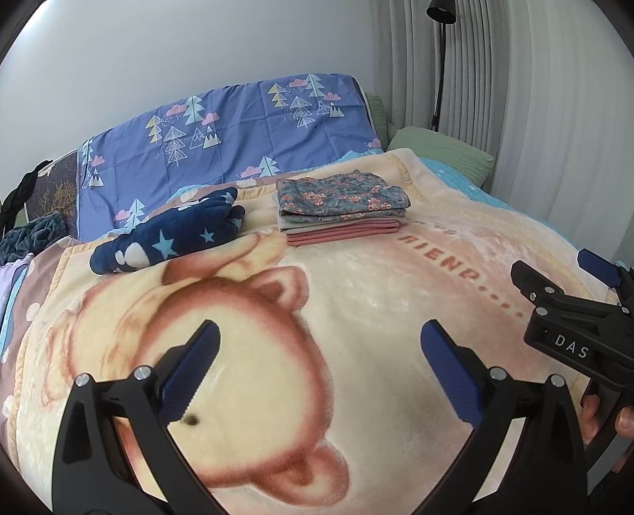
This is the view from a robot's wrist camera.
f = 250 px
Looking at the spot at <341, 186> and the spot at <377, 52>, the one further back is the spot at <377, 52>.
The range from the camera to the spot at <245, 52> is 875mm.
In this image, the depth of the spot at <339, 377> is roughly 227mm.
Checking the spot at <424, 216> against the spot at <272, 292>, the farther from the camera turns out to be the spot at <424, 216>.
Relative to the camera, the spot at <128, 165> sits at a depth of 790mm.
